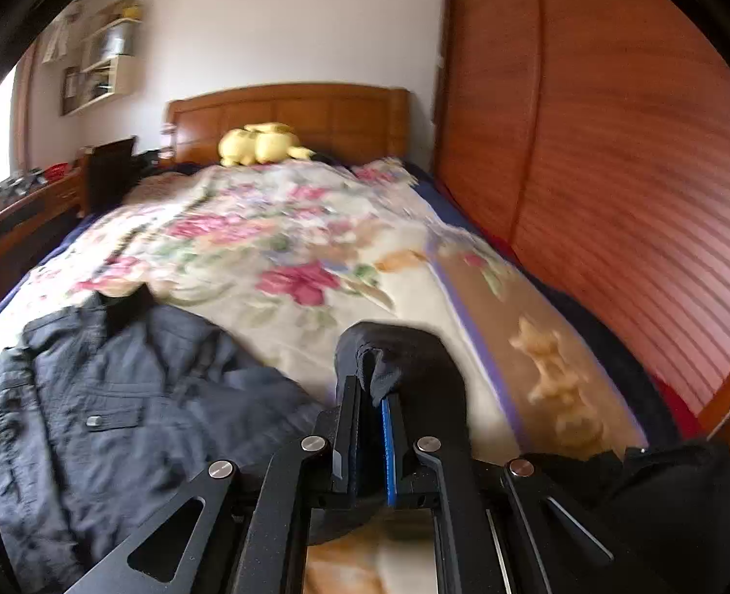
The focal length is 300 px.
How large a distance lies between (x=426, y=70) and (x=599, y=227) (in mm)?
1428

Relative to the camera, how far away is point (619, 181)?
0.382 meters

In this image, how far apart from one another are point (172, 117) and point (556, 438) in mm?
2043

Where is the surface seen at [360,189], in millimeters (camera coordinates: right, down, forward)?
(-17, -394, 1076)

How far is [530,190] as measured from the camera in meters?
0.683

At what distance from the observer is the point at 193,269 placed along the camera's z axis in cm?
56.9

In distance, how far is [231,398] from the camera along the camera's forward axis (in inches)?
11.51

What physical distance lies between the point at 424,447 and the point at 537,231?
0.759m

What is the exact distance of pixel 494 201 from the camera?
87.2 cm

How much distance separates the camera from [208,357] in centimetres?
34.2

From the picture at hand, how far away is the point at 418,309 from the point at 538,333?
182 millimetres

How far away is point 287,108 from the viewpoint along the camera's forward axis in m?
1.372

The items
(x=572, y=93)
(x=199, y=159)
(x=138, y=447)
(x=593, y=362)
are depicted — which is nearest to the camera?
(x=138, y=447)

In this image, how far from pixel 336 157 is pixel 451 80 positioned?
28.97 inches

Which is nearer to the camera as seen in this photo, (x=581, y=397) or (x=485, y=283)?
(x=581, y=397)

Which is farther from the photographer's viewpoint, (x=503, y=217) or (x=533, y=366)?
(x=503, y=217)

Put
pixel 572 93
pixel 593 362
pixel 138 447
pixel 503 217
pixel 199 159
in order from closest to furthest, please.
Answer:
1. pixel 138 447
2. pixel 593 362
3. pixel 572 93
4. pixel 503 217
5. pixel 199 159

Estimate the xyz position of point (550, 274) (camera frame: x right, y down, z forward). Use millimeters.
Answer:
(437, -58, 622)

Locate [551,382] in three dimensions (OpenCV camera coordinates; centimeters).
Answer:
(22.3, 10.1, 30.5)

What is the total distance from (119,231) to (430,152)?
1598mm

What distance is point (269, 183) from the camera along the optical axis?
44.71 inches

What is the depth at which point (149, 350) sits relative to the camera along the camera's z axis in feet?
1.142

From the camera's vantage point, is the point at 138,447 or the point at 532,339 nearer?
the point at 138,447
